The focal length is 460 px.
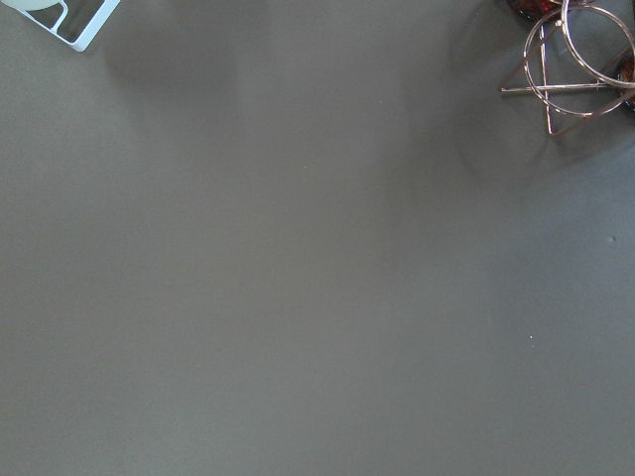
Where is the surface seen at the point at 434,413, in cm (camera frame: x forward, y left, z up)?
(38.5, -9.7, -14.4)

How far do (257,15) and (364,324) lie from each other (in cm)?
28.7

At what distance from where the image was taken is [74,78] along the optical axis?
1.341 feet

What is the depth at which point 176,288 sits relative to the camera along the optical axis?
39.6 cm

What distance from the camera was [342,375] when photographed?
38.9 cm

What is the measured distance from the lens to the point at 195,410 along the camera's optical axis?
1.278 ft

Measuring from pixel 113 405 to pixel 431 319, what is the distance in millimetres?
279

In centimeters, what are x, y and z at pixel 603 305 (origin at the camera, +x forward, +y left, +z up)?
(38.7, -24.0, -5.5)

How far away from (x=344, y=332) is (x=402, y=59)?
0.797 feet

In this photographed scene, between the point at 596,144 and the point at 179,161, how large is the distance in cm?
36.1

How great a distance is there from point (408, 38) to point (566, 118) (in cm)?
15.3

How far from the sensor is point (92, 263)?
398 mm

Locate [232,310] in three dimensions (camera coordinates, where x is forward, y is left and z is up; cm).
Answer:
(39.4, 7.3, -6.0)

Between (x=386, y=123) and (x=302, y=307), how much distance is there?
175 mm

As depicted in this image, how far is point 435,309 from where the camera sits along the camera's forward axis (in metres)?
0.390

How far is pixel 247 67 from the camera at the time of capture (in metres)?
0.406

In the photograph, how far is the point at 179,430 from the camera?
38.9cm

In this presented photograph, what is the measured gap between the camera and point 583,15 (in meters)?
0.404
